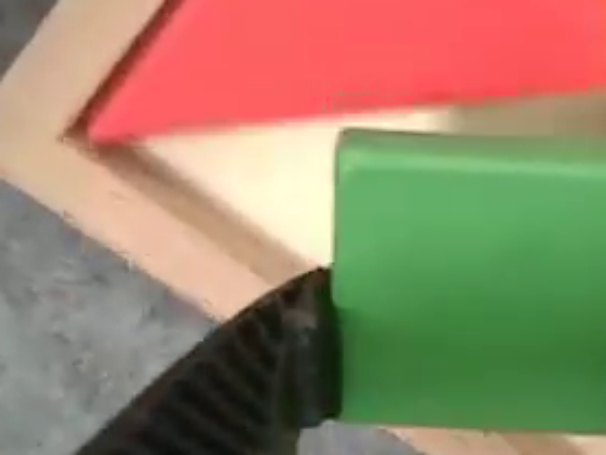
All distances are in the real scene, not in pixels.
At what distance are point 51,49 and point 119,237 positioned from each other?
26 millimetres

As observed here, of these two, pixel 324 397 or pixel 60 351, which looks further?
pixel 60 351

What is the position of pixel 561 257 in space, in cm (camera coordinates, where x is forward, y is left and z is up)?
(10.5, -2.8, -0.3)

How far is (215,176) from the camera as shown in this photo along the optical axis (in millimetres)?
136

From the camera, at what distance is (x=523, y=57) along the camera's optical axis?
0.119 m

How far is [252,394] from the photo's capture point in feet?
0.342

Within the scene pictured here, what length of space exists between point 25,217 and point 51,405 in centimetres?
3.0

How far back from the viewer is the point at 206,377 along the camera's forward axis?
0.344ft

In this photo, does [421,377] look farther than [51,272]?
No

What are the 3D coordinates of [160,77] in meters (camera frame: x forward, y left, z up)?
(0.124, 0.017, 0.018)

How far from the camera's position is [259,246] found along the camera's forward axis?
0.138m

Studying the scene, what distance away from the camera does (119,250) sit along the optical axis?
13.5 centimetres

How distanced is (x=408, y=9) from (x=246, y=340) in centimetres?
4.3

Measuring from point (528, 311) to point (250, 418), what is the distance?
3.2 cm

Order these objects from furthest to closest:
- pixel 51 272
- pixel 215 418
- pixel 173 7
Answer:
pixel 51 272, pixel 173 7, pixel 215 418

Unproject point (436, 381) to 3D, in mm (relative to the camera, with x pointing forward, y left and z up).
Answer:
(114, -15, -18)

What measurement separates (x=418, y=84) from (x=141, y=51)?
34 mm

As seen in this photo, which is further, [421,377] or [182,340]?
[182,340]

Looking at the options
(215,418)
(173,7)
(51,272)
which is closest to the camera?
(215,418)

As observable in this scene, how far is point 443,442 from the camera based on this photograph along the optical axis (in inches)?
5.64

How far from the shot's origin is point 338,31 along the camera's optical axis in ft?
0.395

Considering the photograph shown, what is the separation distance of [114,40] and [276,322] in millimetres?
40

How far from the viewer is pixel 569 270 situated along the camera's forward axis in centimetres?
10.5
